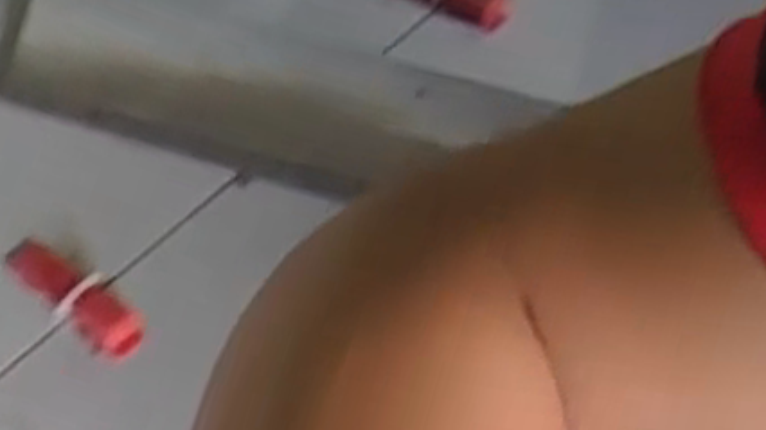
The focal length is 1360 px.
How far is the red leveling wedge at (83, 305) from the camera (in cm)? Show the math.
Edges: (21, 240), (134, 350)
Real size: about 8.3 cm
Size in pixels = sqrt((134 - 21)^2 + (350 - 240)^2) = 158 px
Depth = focal length * real size / size in pixels = 1360 * 8.3 / 158 = 71.4 cm
